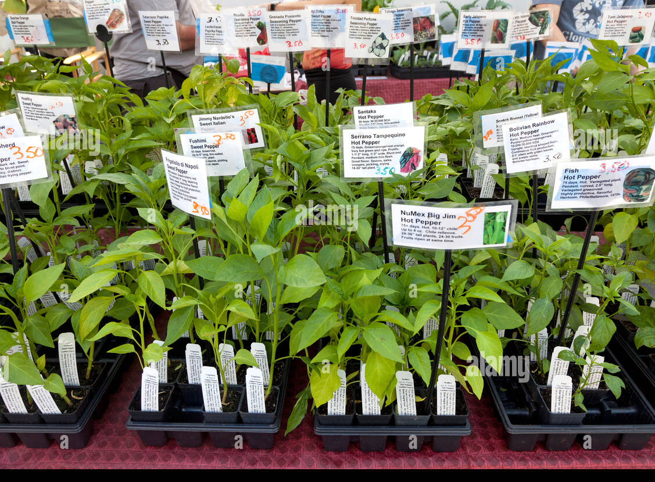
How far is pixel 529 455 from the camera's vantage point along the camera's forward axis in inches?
43.7

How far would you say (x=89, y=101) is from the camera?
5.35 ft

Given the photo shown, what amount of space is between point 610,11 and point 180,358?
82.7 inches

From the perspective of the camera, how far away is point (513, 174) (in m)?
1.12

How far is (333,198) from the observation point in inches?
44.9

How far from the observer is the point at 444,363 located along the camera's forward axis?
40.8 inches

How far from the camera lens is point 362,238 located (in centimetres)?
104

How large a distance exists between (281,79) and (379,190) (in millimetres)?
1121

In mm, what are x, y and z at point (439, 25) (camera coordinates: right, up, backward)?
(1085, 2087, -4547)

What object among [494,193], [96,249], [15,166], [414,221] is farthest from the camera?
[494,193]

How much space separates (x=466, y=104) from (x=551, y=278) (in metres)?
0.80

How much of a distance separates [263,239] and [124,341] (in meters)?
0.70

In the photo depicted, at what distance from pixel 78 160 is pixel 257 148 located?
597 millimetres

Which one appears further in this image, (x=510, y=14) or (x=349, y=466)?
(x=510, y=14)

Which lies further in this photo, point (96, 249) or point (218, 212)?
point (96, 249)

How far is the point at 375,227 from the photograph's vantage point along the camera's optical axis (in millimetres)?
1422

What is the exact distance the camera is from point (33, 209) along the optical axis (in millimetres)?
1756

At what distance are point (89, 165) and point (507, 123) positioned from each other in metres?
1.33

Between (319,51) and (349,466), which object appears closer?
(349,466)

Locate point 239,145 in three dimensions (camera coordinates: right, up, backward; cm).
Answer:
(-21, 23, -114)

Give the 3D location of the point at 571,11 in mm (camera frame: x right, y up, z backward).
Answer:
(1306, 1231, -2522)

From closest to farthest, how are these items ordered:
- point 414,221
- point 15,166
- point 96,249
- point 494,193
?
point 414,221 < point 15,166 < point 96,249 < point 494,193

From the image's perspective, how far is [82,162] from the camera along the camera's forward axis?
63.5 inches
